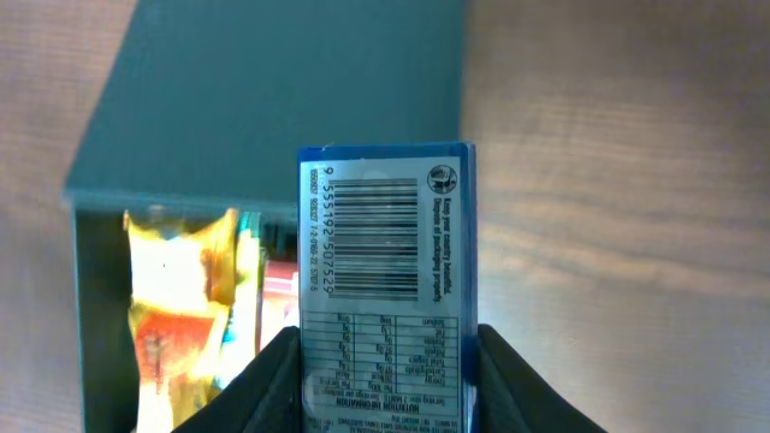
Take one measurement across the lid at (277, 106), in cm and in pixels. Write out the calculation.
Physical size ≈ 19.5 cm
Edge pixels: (98, 106), (458, 106)
Size in pixels = 458 − 98 = 360 px
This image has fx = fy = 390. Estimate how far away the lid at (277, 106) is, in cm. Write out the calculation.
Depth = focal length × physical size / size in pixels = 390 × 19.5 / 360 = 21.1 cm
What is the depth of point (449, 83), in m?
0.20
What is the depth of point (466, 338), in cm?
7.7
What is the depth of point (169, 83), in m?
0.21
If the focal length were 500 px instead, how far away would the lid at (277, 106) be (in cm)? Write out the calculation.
Depth = focal length × physical size / size in pixels = 500 × 19.5 / 360 = 27.1 cm
